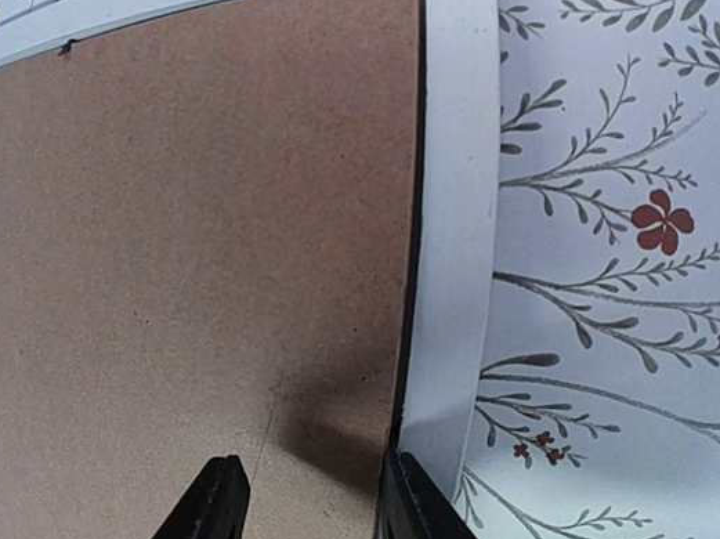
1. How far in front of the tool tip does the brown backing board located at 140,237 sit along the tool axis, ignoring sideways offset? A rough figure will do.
about 5 cm
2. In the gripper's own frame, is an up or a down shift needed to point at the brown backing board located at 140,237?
up
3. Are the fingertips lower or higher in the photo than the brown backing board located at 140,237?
lower
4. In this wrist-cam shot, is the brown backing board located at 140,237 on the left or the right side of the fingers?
left
